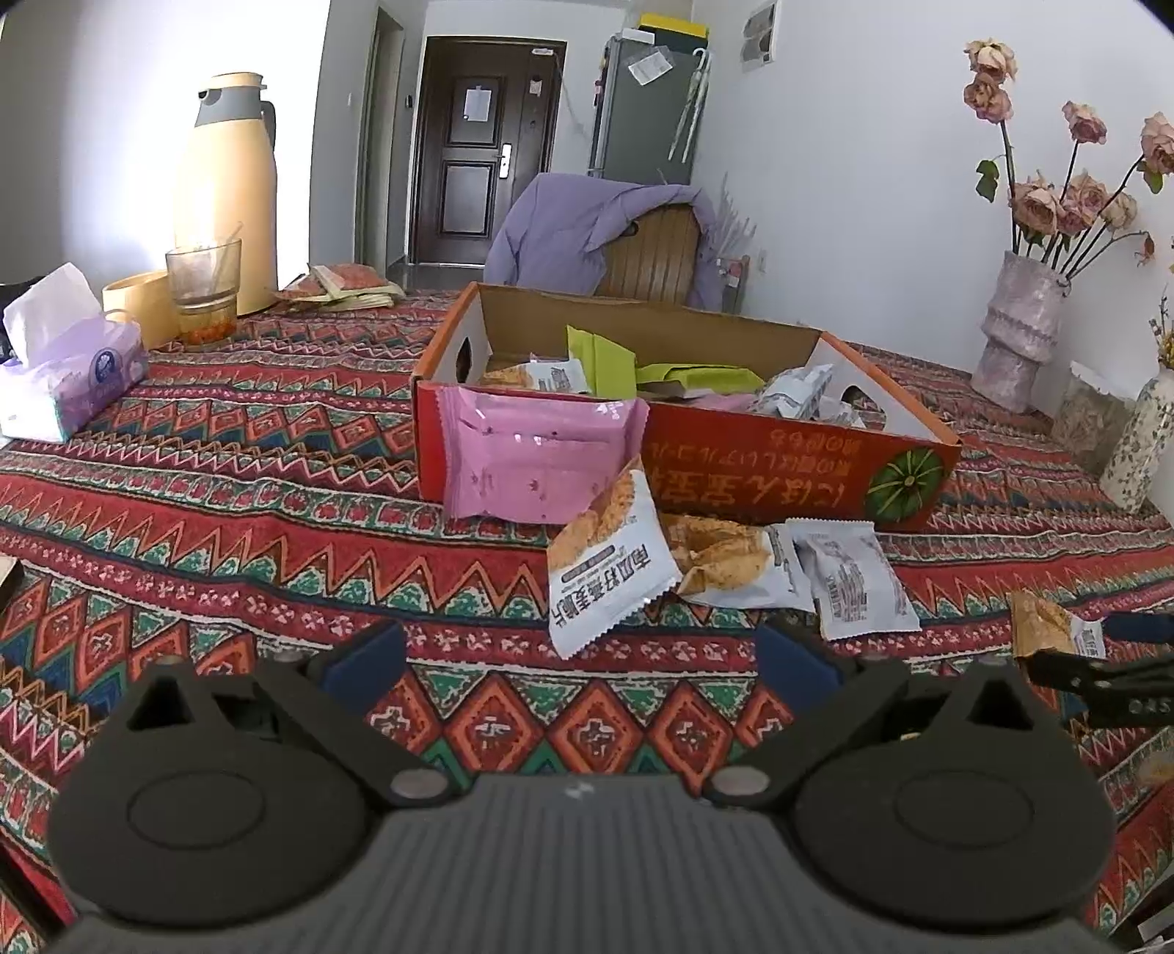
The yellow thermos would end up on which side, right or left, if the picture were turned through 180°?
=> Right.
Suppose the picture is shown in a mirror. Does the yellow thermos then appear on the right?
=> Yes.
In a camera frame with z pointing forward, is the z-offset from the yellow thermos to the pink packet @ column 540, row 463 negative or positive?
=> Negative.
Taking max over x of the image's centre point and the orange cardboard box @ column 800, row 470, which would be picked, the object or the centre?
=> The object.
